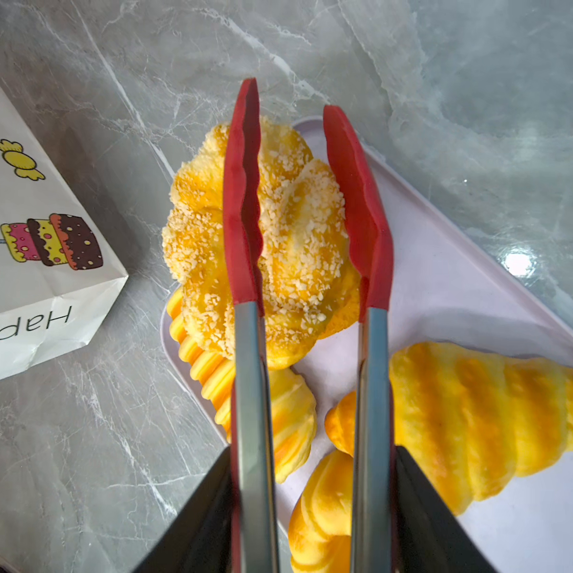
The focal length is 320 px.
Input: Would the claim 'the croissant @ (503, 412) sits to the left of the sesame bun @ (298, 238) from the camera's view' be a mistake?
Output: yes
Input: Suppose the picture is spun 180°: on which side of the croissant @ (503, 412) does the sesame bun @ (298, 238) land, right or left?
Output: right
